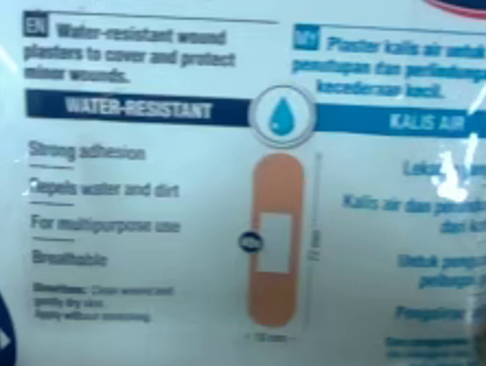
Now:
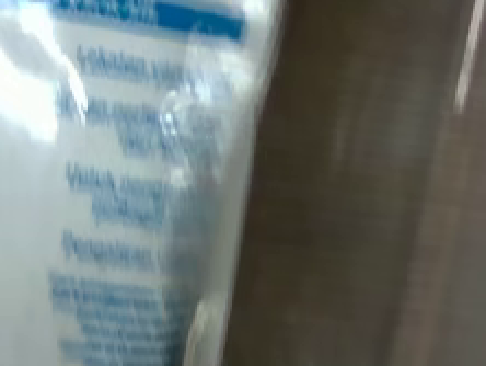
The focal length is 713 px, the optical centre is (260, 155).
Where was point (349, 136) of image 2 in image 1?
out of view
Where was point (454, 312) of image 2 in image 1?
out of view
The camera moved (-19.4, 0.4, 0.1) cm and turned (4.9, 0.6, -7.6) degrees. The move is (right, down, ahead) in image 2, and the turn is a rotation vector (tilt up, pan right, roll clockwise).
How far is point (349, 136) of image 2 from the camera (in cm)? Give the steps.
Match in image 1: out of view, so can't triangulate
Depth by eye ≈ 12.5 cm
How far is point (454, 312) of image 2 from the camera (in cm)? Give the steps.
Match in image 1: out of view, so can't triangulate
Depth by eye ≈ 13.3 cm
